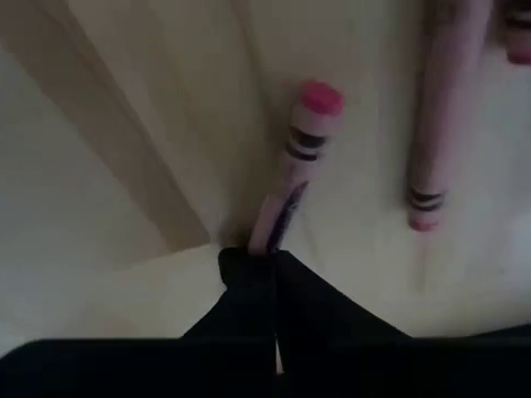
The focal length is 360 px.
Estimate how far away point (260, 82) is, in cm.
7.4
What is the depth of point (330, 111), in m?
0.075
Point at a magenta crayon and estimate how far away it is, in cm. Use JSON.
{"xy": [461, 20], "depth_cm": 6.3}
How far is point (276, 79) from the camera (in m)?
0.074
